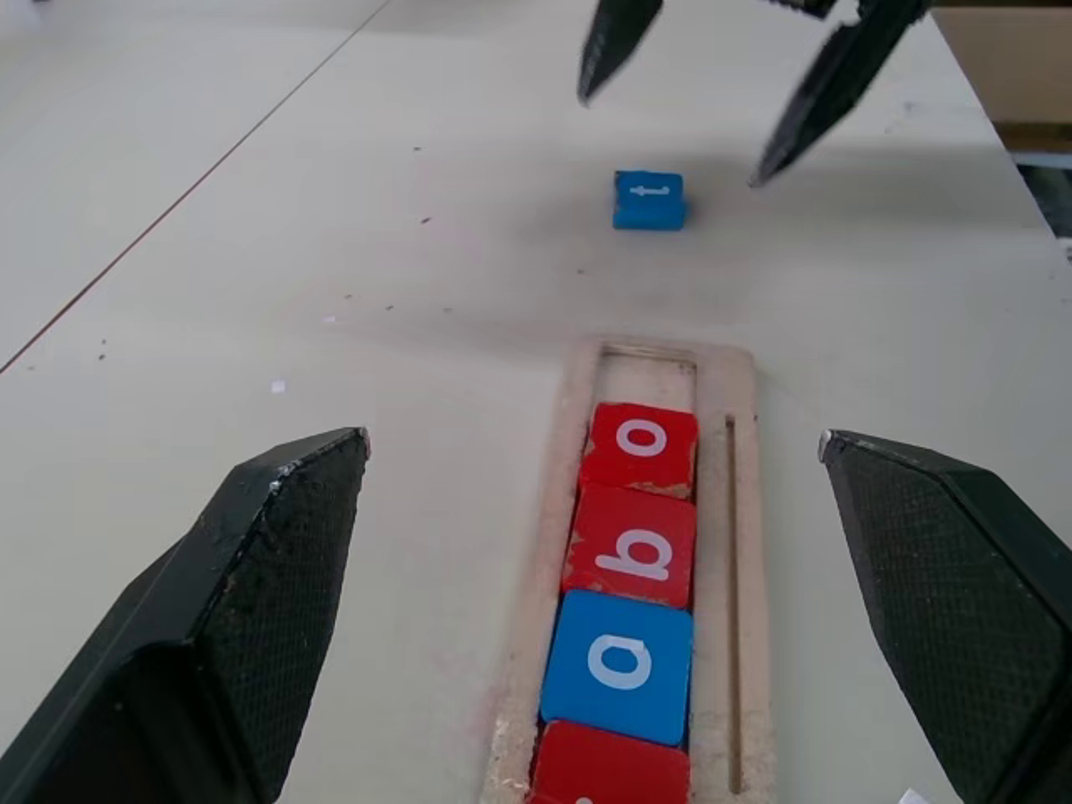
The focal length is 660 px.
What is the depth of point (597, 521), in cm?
17.3
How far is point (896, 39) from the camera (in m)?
0.196
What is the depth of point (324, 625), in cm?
8.1
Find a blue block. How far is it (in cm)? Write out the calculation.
Pixel: (620, 662)
Opposite edges: (551, 653), (688, 680)
Apparent size = sqrt((688 - 551)^2 + (680 - 653)^2) = 140 px
Physical size ≈ 3.1 cm
Depth = focal length * physical size / apparent size = 660 * 3.1 / 140 = 14.6 cm
